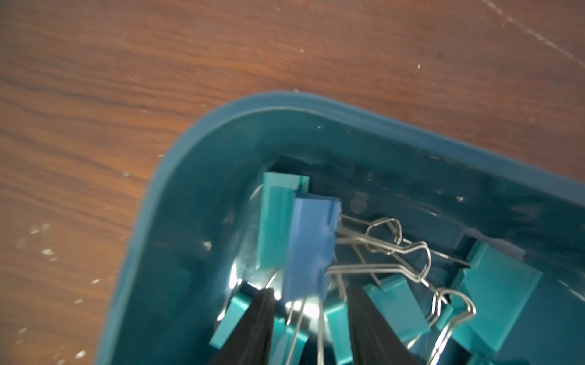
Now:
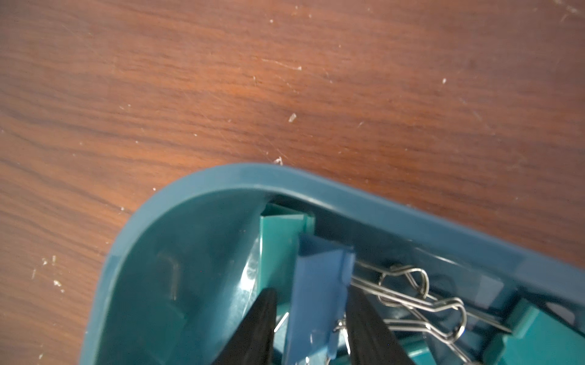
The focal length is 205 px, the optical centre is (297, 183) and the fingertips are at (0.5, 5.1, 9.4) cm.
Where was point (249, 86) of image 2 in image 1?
[257, 63]
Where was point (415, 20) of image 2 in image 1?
[396, 17]
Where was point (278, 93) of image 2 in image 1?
[283, 71]
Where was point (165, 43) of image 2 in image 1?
[177, 21]
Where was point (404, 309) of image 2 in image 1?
[382, 254]
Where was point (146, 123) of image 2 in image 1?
[155, 93]
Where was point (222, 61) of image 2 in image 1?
[232, 41]
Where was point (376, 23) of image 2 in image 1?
[366, 17]
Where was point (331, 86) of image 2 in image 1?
[328, 67]
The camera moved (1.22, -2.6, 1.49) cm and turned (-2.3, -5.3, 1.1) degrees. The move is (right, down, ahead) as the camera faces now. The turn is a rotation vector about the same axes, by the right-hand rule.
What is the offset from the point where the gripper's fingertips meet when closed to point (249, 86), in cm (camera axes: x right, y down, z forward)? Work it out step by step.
In image 1: (257, 63)
Lens distortion: small, but non-square pixels can throw off triangulation
Depth by eye ≈ 12.1 cm
Right of the camera ≈ -2.8 cm
Down from the camera ≈ -5.4 cm
Offset = (right, down, depth) - fingertips = (-2.8, -5.4, 12.1) - (0.5, 5.1, 9.4) = (-3.3, -10.5, 2.7) cm
Between the fingers? no
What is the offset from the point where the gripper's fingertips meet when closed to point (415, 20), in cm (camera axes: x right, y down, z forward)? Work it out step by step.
In image 1: (396, 17)
Lens distortion: small, but non-square pixels can throw off triangulation
Depth by eye ≈ 10.3 cm
Right of the camera ≈ 5.9 cm
Down from the camera ≈ -7.7 cm
Offset = (right, down, depth) - fingertips = (5.9, -7.7, 10.3) - (0.5, 5.1, 9.4) = (5.4, -12.8, 0.9) cm
Between the fingers? no
